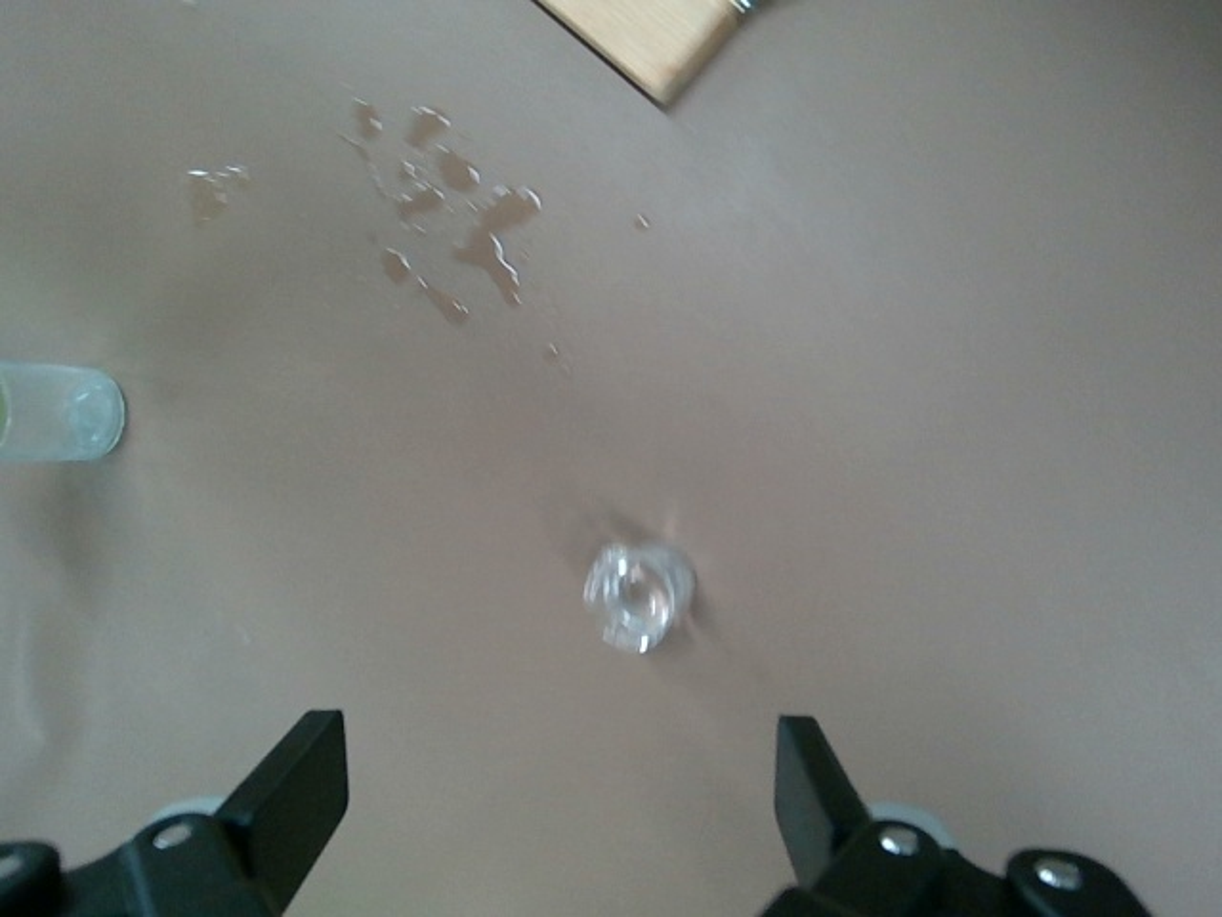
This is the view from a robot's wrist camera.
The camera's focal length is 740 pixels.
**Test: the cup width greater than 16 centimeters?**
no

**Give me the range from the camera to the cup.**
43.3 centimeters

